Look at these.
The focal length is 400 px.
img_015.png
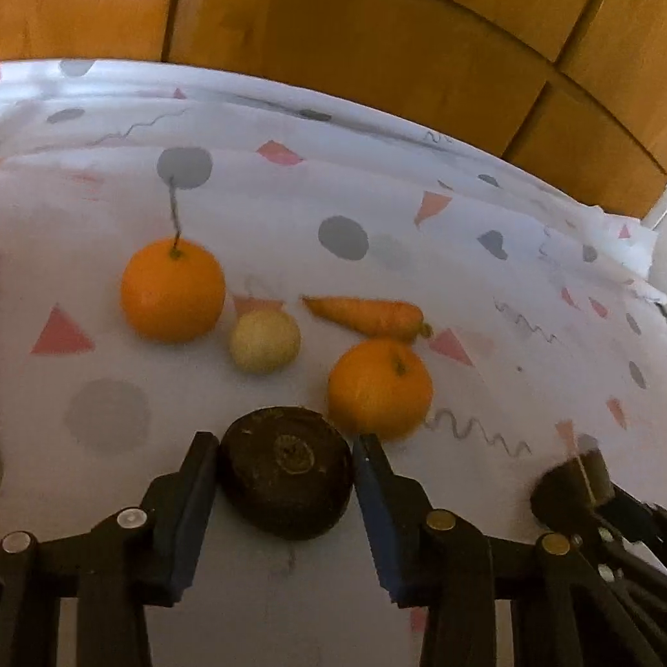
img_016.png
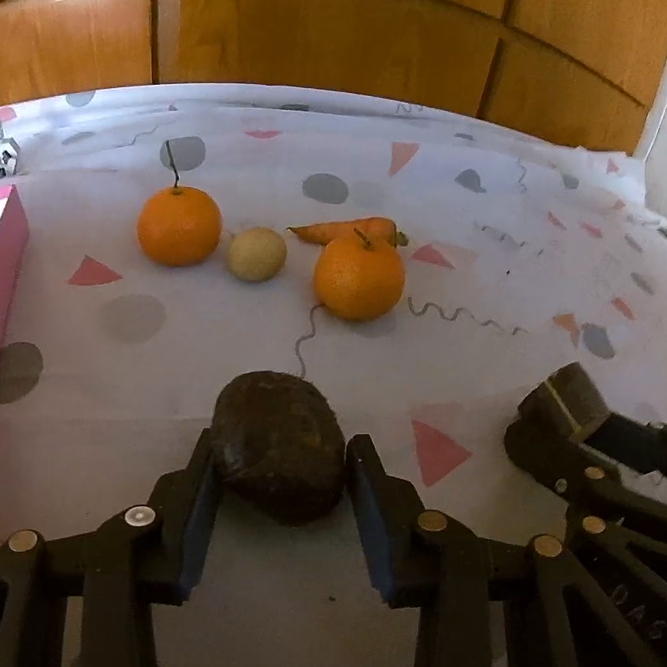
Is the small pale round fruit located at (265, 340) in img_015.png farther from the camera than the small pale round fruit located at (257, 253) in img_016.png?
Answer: no
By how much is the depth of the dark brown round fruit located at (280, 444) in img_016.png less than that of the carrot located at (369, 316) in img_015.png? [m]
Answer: 0.083 m
